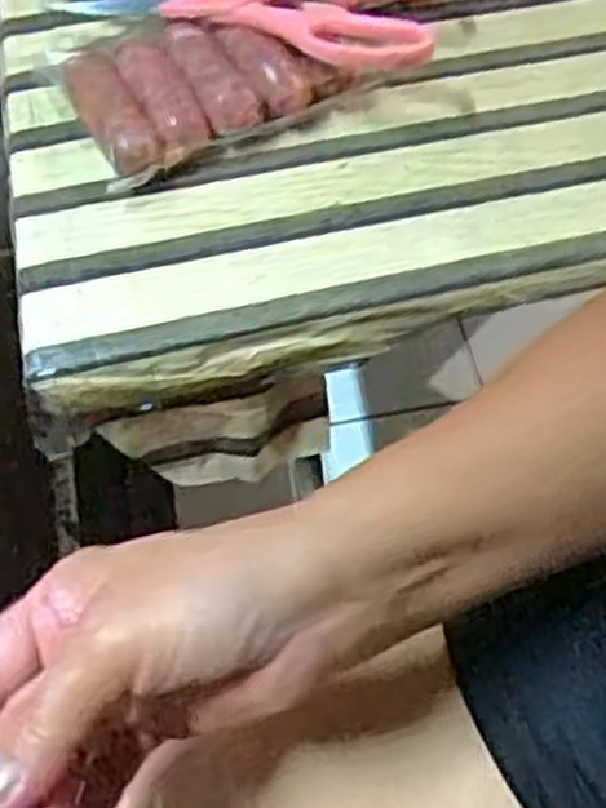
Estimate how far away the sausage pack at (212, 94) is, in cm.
52.1
